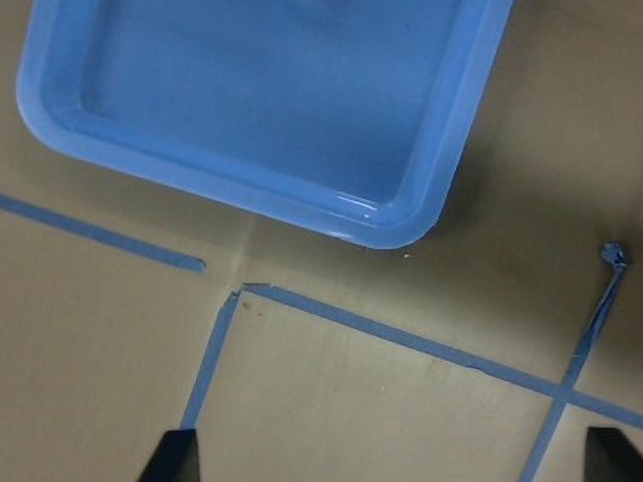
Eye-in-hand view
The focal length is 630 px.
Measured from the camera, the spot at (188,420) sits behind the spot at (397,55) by 5.9 cm.
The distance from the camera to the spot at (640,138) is 40.3 cm.
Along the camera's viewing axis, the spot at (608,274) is 42.3 cm out.
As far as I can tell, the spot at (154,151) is 40.4 cm from the camera.
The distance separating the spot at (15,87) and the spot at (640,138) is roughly 40.8 cm.
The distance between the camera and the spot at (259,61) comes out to 39.8 cm.
